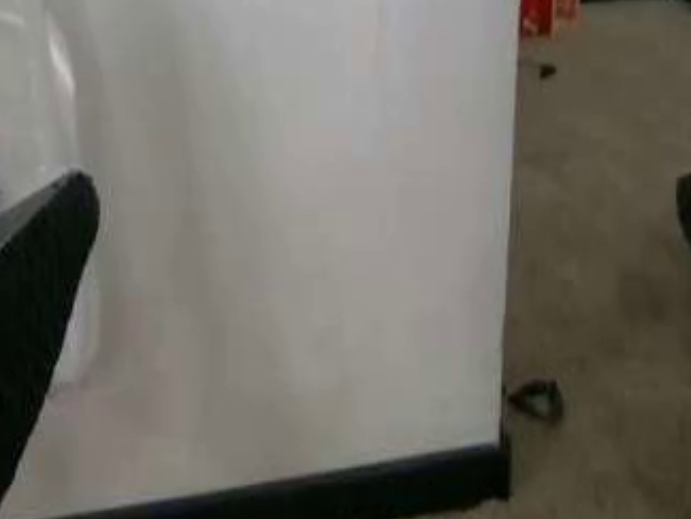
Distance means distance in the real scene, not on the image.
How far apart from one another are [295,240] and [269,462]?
0.554 feet

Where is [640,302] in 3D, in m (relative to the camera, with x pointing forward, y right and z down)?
(1.048, 0.434, 0.045)

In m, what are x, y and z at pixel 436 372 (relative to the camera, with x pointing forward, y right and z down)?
(0.675, 0.085, 0.080)

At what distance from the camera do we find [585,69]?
6.799 feet

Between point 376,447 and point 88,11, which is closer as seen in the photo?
point 88,11

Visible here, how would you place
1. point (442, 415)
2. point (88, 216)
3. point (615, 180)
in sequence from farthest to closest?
point (615, 180), point (442, 415), point (88, 216)

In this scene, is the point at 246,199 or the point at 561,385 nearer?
the point at 246,199

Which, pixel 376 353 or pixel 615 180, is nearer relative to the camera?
pixel 376 353

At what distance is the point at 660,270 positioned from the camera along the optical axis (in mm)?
1120

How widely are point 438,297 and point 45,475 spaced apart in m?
0.373

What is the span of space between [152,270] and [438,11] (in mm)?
290

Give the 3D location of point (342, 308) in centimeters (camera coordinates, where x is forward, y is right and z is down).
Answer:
(63.2, -0.4, 3.2)

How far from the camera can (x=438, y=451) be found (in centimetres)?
70.3

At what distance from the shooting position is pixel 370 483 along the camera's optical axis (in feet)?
2.263

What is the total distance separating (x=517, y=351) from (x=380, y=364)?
0.346 m

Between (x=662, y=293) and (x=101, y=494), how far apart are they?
82.8 centimetres

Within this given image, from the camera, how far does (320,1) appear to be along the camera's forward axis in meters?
0.548

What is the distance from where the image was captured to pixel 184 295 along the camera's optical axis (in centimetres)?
59.5

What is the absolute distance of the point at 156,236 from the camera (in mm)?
573

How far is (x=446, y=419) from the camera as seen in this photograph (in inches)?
27.34

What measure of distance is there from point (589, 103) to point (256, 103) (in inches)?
57.40

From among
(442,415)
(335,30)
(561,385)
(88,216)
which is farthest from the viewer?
(561,385)

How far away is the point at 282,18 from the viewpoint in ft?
1.788
